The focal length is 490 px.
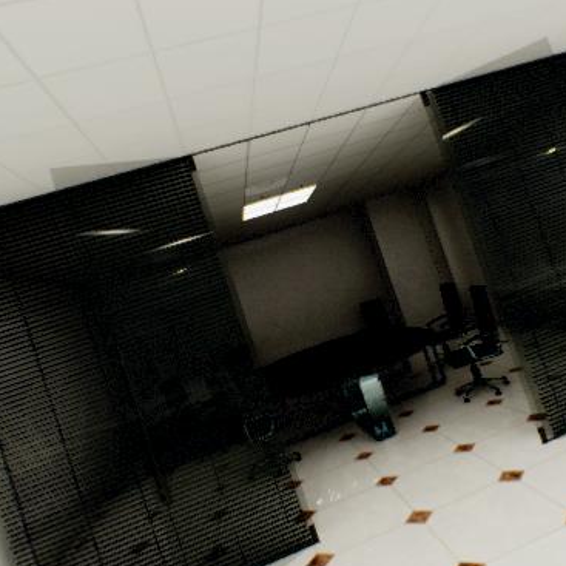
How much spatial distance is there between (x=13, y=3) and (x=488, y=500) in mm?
3749

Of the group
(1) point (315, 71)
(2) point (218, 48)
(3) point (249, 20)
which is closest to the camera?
(3) point (249, 20)

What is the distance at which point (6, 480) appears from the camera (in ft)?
12.8

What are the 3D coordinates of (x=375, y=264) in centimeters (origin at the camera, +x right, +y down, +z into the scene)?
(191, -39, 986)

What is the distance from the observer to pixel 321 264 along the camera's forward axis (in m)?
9.76

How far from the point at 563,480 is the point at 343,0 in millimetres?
3259

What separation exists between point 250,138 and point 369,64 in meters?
1.09

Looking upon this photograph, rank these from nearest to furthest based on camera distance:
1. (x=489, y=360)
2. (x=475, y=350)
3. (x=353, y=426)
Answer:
(x=475, y=350) → (x=353, y=426) → (x=489, y=360)

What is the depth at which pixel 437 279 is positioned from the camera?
9.55 meters

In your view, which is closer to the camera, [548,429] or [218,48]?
[218,48]

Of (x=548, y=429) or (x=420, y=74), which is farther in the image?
(x=548, y=429)

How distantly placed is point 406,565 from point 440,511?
581 millimetres

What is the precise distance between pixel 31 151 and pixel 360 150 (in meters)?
3.35

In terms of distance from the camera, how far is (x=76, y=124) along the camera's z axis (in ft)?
8.84

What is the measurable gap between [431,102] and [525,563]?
356 centimetres

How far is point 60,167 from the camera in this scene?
3213 millimetres

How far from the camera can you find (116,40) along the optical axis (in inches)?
81.3

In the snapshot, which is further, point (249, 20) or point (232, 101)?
point (232, 101)

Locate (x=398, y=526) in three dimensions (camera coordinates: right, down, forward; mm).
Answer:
(821, 1690, 3453)

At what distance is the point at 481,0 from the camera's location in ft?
8.76

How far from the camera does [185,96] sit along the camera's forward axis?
2754mm

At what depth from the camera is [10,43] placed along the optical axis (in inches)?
74.7

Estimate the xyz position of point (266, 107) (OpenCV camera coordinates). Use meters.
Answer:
(-0.10, -1.18, 3.26)
